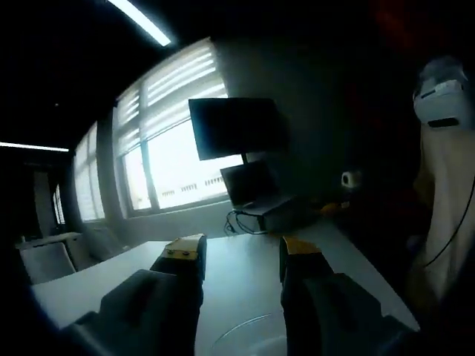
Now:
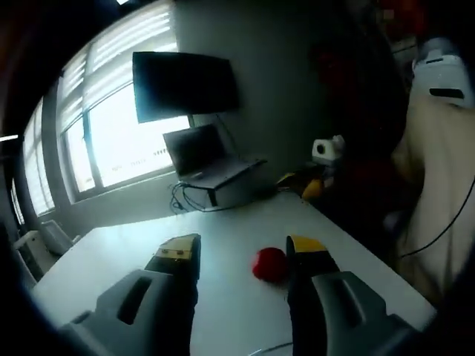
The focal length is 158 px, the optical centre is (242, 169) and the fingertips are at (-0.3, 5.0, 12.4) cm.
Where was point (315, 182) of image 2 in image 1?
[331, 204]
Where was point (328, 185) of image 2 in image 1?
[344, 206]
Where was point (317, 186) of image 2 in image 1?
[333, 207]
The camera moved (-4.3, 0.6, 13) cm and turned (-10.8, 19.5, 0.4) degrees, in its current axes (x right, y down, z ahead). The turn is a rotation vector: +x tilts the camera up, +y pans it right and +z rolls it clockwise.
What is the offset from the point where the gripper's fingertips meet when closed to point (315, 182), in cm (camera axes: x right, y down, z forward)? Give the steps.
In image 1: (331, 204)
Lens distortion: too large to triangulate
Depth by eye ≈ 30.6 cm
Right of the camera ≈ 15.3 cm
Down from the camera ≈ 2.7 cm
Offset = (right, down, depth) - fingertips = (15.3, 2.7, 30.6) - (-0.3, 5.0, 12.4) = (15.6, -2.3, 18.2) cm
Would closing now pinch that exact spot? no
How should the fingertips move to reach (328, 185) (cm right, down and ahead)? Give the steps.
In image 1: (344, 206)
Lens distortion: too large to triangulate
Depth by eye ≈ 30.4 cm
Right of the camera ≈ 18.7 cm
Down from the camera ≈ 3.4 cm
Offset = (right, down, depth) - fingertips = (18.7, 3.4, 30.4) - (-0.3, 5.0, 12.4) = (19.0, -1.6, 18.0) cm
Would closing now pinch that exact spot? no
